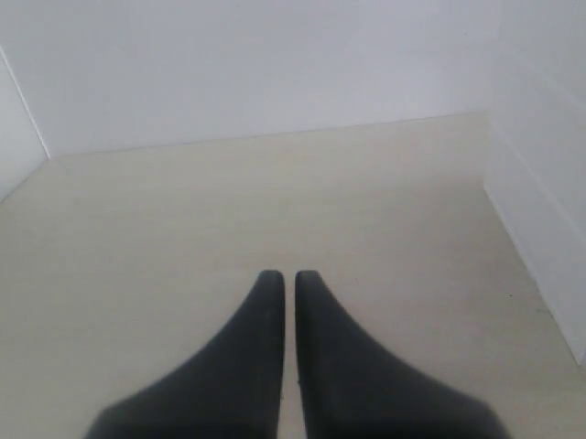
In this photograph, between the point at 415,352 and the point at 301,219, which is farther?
the point at 301,219

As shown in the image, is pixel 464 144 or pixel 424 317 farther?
pixel 464 144

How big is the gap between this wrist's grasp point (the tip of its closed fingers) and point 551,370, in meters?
0.26

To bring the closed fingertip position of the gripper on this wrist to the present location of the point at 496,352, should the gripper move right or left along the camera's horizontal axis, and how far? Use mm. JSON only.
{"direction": "right", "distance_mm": 140}

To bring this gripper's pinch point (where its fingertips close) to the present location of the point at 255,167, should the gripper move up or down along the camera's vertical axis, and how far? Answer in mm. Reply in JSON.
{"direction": "up", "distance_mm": 73}

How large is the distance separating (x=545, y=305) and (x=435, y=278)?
0.08m

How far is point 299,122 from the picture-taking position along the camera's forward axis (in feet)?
2.19

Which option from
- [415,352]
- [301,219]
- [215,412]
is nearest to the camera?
[215,412]

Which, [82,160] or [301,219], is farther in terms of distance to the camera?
[82,160]

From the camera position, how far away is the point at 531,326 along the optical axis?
329mm

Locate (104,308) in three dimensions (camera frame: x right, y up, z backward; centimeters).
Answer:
(-16.4, -9.7, -40.0)

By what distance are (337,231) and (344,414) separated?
1.322 ft

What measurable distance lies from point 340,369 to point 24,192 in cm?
66.2

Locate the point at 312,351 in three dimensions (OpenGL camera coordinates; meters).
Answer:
(0.004, -0.026, -0.076)

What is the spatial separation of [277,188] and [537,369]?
0.32 metres

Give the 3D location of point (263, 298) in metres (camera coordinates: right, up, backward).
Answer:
(-0.006, -0.022, -0.098)

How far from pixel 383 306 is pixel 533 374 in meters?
0.11

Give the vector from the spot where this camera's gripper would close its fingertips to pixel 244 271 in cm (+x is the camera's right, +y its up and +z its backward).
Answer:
(-4.5, -3.5, -29.9)

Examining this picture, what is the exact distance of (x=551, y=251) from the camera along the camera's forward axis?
339 mm

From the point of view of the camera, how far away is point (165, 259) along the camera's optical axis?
45.0cm

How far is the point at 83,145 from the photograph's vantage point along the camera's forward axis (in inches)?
27.15

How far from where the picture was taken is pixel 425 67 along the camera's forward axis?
2.032 feet

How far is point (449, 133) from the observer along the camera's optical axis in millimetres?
608

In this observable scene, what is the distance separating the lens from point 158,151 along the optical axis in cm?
67.7

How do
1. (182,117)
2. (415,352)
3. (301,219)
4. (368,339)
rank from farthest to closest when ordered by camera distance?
(182,117), (301,219), (415,352), (368,339)

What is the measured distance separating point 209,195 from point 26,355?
0.25 metres

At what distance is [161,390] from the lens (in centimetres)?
6.3
